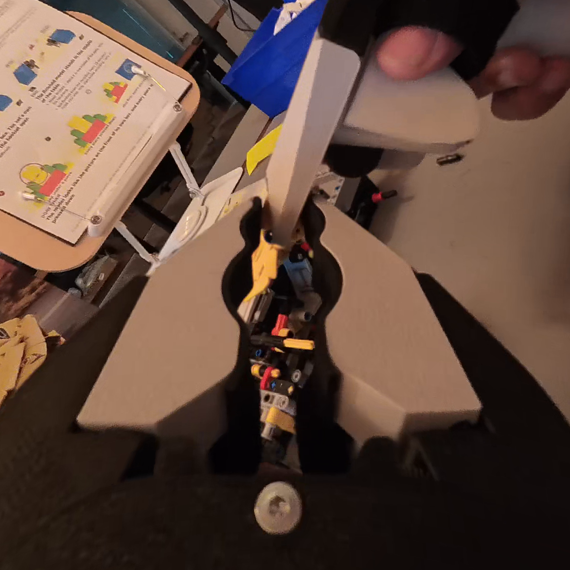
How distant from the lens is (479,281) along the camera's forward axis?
20.9 cm

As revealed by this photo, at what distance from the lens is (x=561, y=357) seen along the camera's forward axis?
0.17 meters

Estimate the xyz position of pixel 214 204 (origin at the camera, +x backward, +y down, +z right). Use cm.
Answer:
(-61.3, -13.8, -11.1)

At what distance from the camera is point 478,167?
248mm

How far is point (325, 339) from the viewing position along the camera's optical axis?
0.08 meters

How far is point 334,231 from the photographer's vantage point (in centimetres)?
11.0

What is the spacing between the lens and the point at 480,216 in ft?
0.75

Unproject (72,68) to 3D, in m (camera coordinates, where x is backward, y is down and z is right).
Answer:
(-0.496, -0.299, -0.287)

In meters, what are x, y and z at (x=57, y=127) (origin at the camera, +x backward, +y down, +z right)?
(-0.478, -0.208, -0.289)

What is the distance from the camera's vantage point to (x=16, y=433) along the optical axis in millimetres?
66

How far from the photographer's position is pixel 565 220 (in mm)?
189

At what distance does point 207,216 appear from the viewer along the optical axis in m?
0.61
